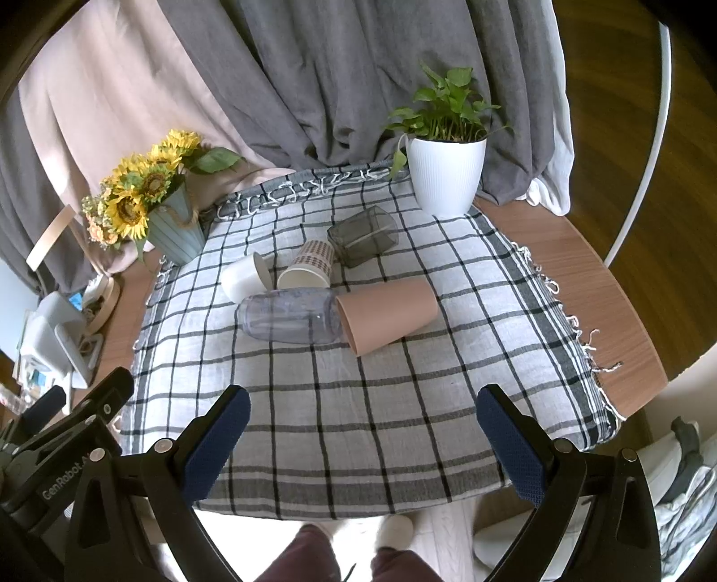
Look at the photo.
[request] camera to the surface at (391, 99) distance pls
[reply] Looks like 0.458 m.
[request] What's the camera's distance to the surface at (259, 134)?
[reply] 0.502 m from the camera.
[request] Guess how far the surface at (461, 126) is from the lens.
[reply] 0.360 m.
[request] Which of the surface at (147, 264) and the surface at (361, 455) is at the greater distance from the camera?
[reply] It would be the surface at (147, 264).
[request] Based on this photo, what's the distance between the surface at (147, 264) and the surface at (244, 361)?
[reply] About 0.498 m, straight-line.
[request] Roughly how far is the surface at (361, 455) from the surface at (147, 186) in the actual scene?
[reply] Roughly 0.505 m in a straight line.
